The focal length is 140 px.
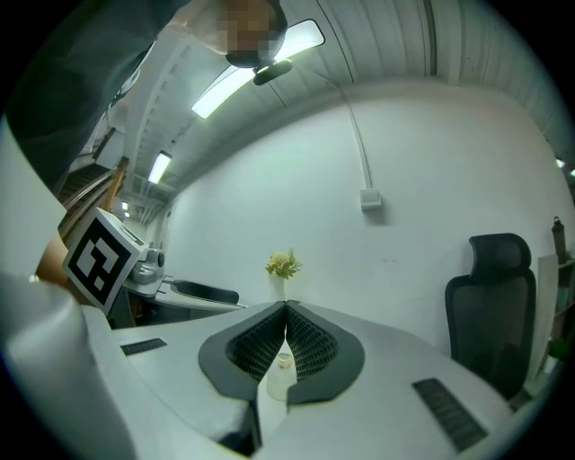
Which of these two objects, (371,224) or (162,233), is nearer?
(371,224)

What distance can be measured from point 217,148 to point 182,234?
1376 millimetres

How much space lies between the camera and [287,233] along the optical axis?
29.15 inches

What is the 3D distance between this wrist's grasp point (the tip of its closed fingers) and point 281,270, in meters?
0.417

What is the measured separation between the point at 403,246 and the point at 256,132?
1625 mm

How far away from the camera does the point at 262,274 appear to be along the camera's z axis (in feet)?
2.478

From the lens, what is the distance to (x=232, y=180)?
3.985ft

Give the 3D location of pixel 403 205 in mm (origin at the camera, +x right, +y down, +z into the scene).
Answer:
(504, -108, 471)

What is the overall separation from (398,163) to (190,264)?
1.912 meters

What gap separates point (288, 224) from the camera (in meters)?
0.750

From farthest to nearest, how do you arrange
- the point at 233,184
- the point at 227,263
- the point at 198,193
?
1. the point at 198,193
2. the point at 233,184
3. the point at 227,263

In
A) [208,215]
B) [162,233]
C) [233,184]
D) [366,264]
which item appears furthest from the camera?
[162,233]

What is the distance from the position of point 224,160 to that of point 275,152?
0.889 meters

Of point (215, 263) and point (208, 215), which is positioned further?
point (208, 215)

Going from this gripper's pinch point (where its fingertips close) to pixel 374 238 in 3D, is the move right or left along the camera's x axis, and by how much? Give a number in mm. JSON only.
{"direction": "right", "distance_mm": 374}

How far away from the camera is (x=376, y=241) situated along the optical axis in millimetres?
503

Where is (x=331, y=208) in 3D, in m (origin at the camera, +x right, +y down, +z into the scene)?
(0.221, -0.105, 0.643)

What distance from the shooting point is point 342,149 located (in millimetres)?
691

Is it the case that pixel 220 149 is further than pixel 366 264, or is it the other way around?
pixel 220 149

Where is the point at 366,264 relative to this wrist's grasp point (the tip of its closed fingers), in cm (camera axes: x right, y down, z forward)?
(33.4, 9.0, 39.7)

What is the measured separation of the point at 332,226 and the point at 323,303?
35.4 centimetres

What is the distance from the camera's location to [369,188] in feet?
1.835

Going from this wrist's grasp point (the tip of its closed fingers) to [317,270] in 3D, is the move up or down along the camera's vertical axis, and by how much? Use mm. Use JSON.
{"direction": "down", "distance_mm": 137}

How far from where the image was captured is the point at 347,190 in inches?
24.56

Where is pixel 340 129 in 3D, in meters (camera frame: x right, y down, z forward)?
(0.348, -0.663, 0.735)

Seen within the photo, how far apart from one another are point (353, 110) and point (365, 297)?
1.168m

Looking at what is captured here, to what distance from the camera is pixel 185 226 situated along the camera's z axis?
1.603m
